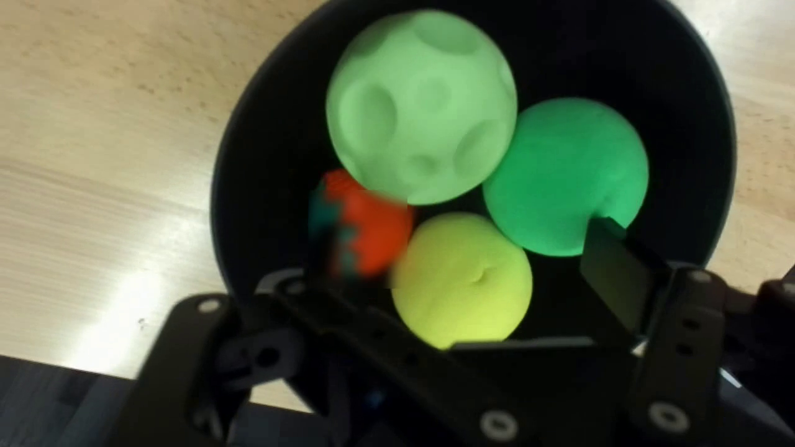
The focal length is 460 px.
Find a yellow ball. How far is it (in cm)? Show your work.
Pixel: (463, 280)
Endpoints: (407, 250), (521, 320)
Span in pixels = sqrt((521 - 407)^2 + (320 - 250)^2) = 134 px
Real span ≈ 5.6 cm
Distance = focal length * real span / span in pixels = 460 * 5.6 / 134 = 19.2 cm
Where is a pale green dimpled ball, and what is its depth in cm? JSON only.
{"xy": [423, 105], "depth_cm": 13.8}
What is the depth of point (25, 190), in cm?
21.4
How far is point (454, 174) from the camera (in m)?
0.154
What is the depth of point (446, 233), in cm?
18.7
